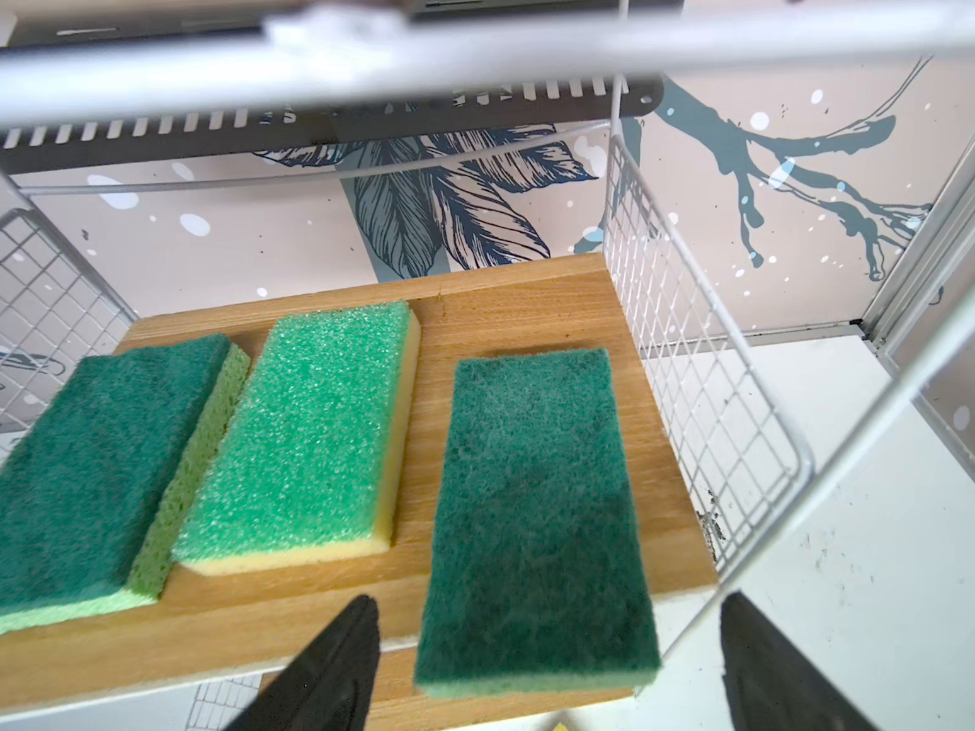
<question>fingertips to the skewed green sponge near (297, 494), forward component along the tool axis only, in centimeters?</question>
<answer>5.9 cm</answer>
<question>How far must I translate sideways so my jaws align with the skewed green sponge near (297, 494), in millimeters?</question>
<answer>90 mm to the left</answer>
